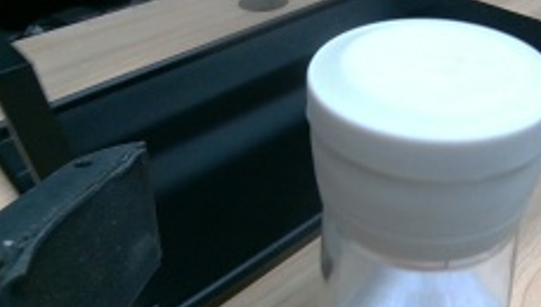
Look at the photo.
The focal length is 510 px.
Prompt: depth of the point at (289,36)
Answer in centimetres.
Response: 44.0

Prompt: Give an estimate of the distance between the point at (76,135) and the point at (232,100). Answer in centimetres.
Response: 10.1

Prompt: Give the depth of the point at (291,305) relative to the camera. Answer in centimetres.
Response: 24.4

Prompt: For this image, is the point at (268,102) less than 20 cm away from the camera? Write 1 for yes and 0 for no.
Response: 0

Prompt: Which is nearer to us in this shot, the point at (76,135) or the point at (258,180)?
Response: point at (258,180)

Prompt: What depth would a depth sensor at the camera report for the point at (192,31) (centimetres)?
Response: 46.3

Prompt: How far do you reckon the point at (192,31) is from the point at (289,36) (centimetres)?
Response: 8.8

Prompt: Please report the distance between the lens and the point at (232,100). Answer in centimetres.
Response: 36.6

